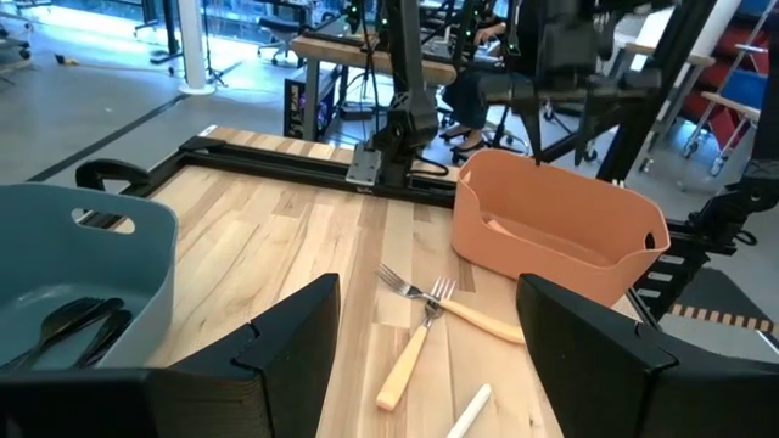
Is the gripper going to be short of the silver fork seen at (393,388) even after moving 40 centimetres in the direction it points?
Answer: No.
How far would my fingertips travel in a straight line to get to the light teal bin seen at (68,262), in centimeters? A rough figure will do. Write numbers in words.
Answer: Forty-four centimetres.
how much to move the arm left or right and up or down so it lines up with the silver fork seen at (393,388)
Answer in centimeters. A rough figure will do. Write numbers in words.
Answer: Left one centimetre; down twenty-two centimetres.
